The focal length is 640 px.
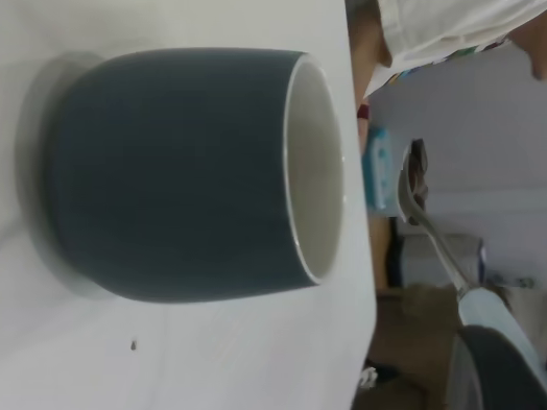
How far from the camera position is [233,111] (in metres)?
0.193

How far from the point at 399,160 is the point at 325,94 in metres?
1.336

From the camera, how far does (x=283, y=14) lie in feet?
1.617

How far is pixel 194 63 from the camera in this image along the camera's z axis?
21.0cm

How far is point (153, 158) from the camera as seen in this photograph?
0.200m

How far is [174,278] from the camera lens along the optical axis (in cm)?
21.8

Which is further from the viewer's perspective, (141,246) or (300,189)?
(300,189)

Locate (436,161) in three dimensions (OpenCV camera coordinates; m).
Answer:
(0.387, -0.104, 1.522)

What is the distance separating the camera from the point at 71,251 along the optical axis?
0.228m

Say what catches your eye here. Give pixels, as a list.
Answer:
- spoon [436, 240]

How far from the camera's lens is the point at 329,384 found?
22.76 inches

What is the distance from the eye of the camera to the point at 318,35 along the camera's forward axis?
59.5 centimetres

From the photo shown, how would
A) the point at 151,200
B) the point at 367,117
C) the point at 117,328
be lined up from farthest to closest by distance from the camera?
the point at 367,117
the point at 117,328
the point at 151,200

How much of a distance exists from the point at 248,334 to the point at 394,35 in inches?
25.86

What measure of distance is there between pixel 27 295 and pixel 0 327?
1.5 centimetres

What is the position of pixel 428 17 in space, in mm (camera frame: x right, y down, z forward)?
(220, -267, 925)

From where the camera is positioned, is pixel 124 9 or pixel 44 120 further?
pixel 124 9

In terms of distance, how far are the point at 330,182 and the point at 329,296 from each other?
0.353 metres
